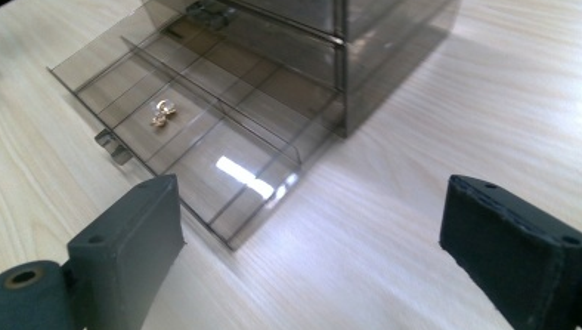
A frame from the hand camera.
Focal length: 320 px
### please estimate depth for the spot at (245, 34)
a. 906 mm b. 209 mm c. 435 mm d. 1887 mm
b

### please estimate depth for the spot at (488, 142)
a. 540 mm b. 323 mm c. 193 mm d. 903 mm
c

### please estimate depth for the spot at (250, 37)
a. 116 mm b. 208 mm c. 36 mm d. 65 mm
b

### please estimate depth for the small gold earring @ (160, 117)
a. 115 mm b. 167 mm c. 80 mm d. 243 mm
d

### please estimate depth for the spot at (404, 113)
a. 435 mm b. 214 mm c. 1795 mm d. 883 mm
b

